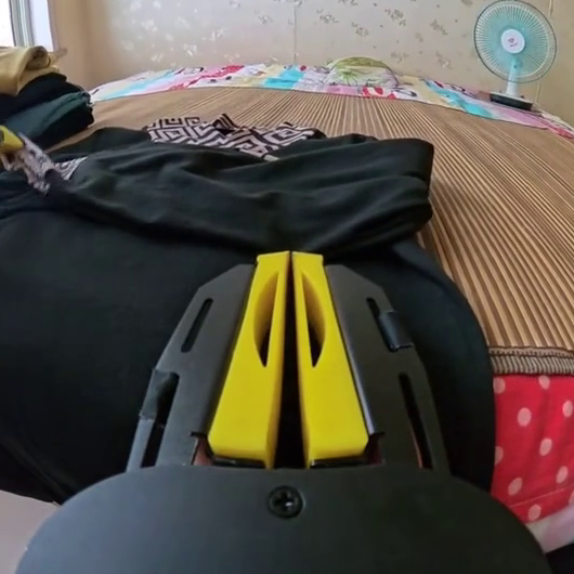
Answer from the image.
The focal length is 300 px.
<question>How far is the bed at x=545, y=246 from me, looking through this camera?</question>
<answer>about 22.3cm</answer>
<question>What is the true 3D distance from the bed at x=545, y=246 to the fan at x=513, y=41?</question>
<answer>about 138.2cm</answer>
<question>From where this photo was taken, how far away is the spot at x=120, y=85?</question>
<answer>about 113.8cm</answer>
